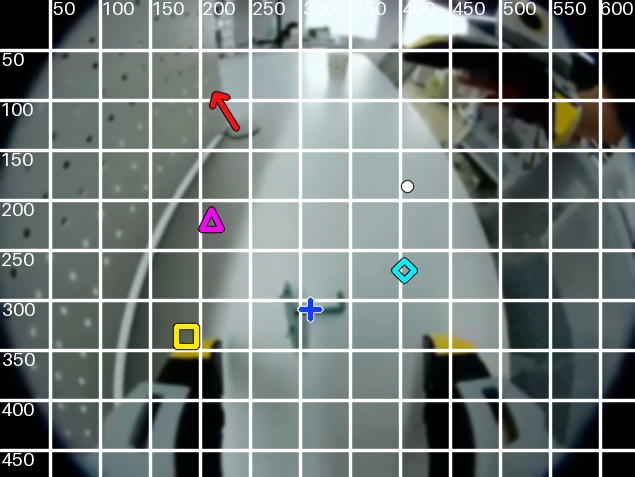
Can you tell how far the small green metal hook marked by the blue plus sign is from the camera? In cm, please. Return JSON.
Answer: {"estimate_cm": 13.8}
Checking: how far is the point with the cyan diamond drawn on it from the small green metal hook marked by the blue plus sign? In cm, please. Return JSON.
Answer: {"estimate_cm": 8.4}
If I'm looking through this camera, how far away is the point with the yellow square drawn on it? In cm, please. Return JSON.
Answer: {"estimate_cm": 12.4}
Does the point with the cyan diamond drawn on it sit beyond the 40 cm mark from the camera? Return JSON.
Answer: {"estimate": false}
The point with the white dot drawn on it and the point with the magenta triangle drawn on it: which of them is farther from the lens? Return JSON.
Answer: {"estimate": "point with the white dot drawn on it"}
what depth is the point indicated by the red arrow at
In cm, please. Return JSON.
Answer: {"estimate_cm": 21.3}
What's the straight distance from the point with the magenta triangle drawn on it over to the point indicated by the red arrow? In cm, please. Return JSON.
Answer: {"estimate_cm": 19.1}
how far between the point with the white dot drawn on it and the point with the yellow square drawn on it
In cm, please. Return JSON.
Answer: {"estimate_cm": 26.3}
